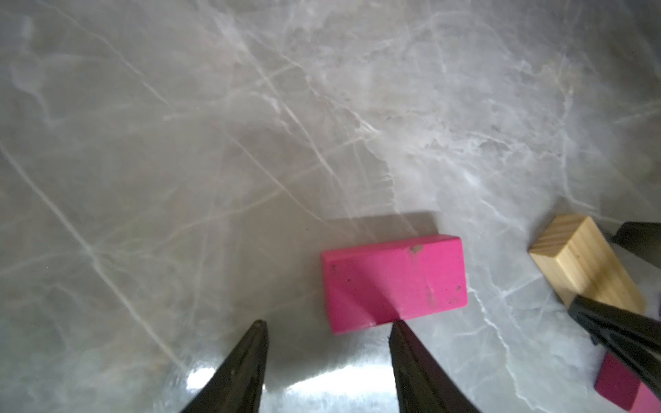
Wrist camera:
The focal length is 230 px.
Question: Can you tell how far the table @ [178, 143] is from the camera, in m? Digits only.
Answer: 0.093

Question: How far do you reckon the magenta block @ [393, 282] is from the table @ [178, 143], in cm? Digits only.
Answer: 10.1

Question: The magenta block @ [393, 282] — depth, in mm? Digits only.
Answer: 93

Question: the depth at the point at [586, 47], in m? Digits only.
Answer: 0.134

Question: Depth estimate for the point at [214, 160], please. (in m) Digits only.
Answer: 0.096

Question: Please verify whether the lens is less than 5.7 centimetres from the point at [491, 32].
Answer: no

